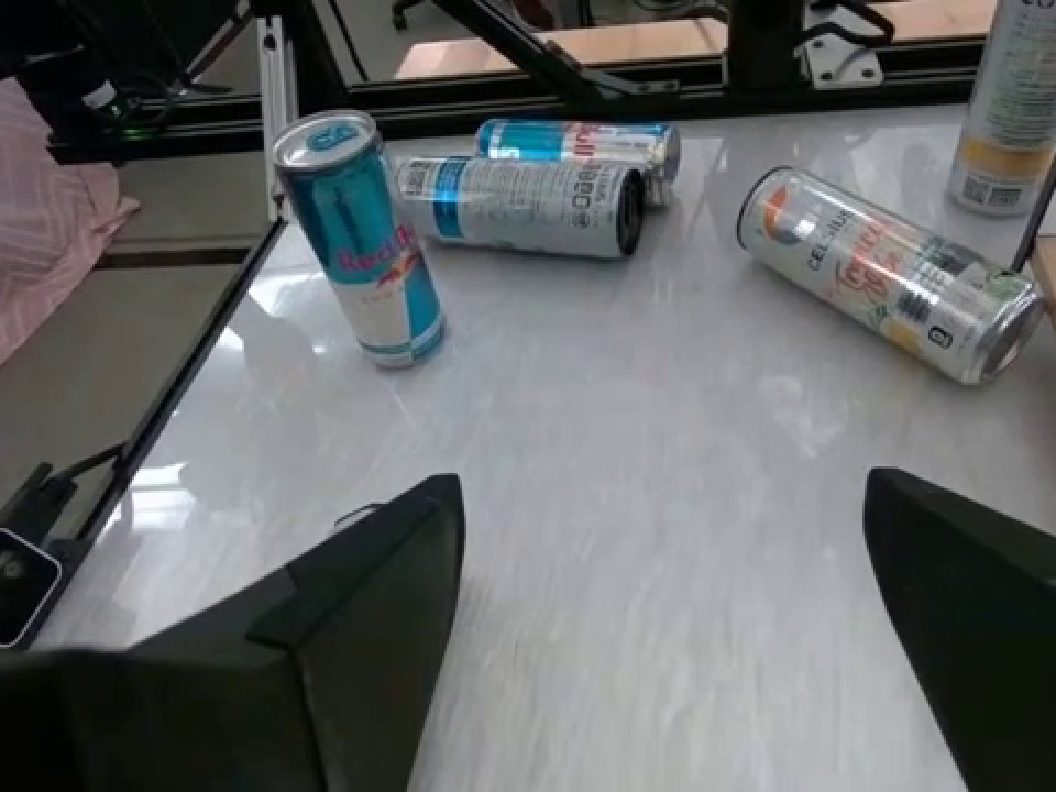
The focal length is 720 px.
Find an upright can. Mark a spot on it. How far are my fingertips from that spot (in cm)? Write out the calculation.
Where the fingertips would meet: pixel (664, 512), depth ≈ 10.9 cm
Upright can: pixel (359, 238), depth ≈ 35.2 cm
Ahead = object depth - fingertip depth = 35.2 - 10.9 = 24.3 cm
Right of the fingertips ≈ -12.7 cm
Down from the fingertips ≈ -9.4 cm
Total distance = sqrt(ahead^2 + right^2 + down^2) = sqrt(24.3^2 + (-12.7)^2 + (-9.4)^2) = 29.0 cm
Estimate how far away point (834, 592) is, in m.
0.299
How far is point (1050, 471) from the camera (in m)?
0.321
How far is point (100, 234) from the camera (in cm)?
210.7
